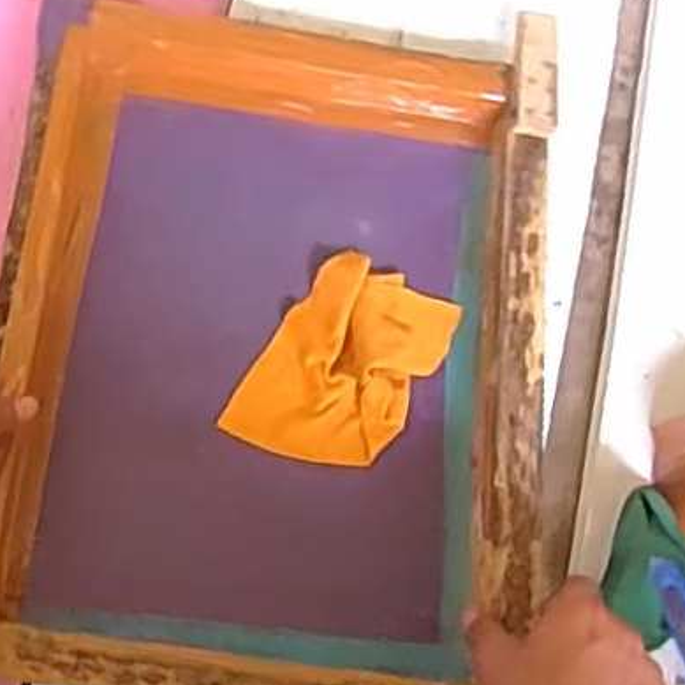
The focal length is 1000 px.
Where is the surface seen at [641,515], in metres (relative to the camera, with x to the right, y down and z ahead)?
(0.185, 0.110, 0.647)

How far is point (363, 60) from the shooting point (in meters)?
0.72

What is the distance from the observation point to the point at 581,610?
0.54 meters

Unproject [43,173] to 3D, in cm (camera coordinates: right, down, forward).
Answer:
(-19.4, -10.9, 63.1)

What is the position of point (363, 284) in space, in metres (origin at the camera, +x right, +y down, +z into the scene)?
(0.012, -0.038, 0.678)

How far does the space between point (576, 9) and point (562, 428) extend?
12.73 inches

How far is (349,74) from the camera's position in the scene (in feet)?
2.35

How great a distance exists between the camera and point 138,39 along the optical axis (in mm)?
681

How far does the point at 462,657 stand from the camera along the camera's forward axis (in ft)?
2.00

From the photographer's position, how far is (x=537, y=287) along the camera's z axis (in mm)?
682

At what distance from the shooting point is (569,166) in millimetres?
758

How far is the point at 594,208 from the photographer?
76.0 cm

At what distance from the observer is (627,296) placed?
727 mm
